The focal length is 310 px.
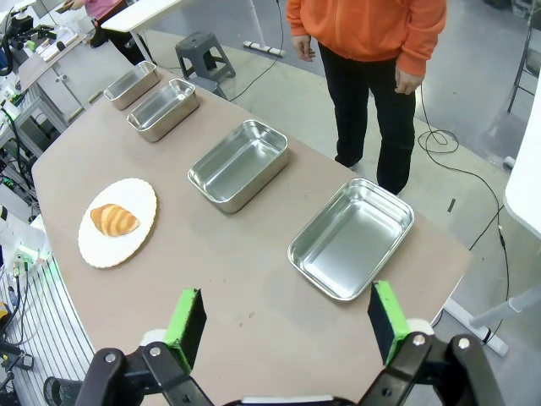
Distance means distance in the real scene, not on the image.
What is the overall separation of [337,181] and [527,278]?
1325 millimetres

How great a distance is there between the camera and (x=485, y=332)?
3.277 ft

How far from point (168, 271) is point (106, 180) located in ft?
1.143

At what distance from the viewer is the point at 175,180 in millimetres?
647

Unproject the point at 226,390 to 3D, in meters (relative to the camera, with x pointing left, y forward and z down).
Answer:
(0.069, 0.408, 0.278)

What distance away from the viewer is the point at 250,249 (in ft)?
1.720

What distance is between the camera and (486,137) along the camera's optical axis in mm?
1530

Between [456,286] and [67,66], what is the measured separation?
11.078 feet

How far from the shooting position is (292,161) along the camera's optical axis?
59.9 cm

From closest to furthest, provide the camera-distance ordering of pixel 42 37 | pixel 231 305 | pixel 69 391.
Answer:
1. pixel 231 305
2. pixel 69 391
3. pixel 42 37

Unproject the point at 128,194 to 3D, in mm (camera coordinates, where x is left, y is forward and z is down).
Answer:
(328, 652, -33)

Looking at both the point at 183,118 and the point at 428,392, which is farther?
the point at 428,392

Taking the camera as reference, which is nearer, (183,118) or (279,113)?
(183,118)

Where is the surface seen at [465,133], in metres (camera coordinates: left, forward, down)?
(-1.207, 1.583, -0.472)

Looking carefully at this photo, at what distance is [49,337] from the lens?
0.672 m

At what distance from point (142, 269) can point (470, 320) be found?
1256 mm

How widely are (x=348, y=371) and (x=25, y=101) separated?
8.897ft

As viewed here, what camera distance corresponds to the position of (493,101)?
1.655 m

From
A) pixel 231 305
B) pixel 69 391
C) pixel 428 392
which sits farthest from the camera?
pixel 428 392

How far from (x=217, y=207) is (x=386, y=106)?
74.1 cm

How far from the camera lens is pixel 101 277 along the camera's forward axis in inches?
22.17

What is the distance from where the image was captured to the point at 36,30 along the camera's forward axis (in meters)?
1.808

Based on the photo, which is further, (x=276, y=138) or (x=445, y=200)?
(x=445, y=200)
